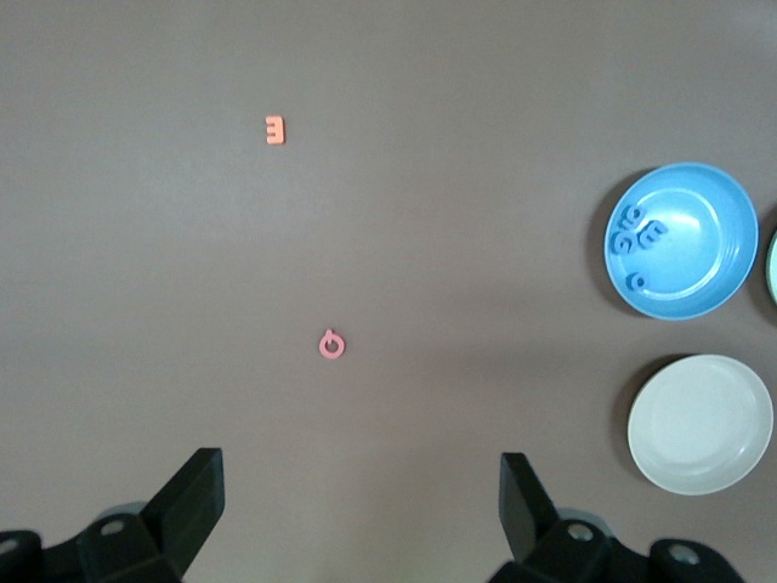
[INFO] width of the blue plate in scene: 0.198 m.
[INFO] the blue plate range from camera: 0.610 m.
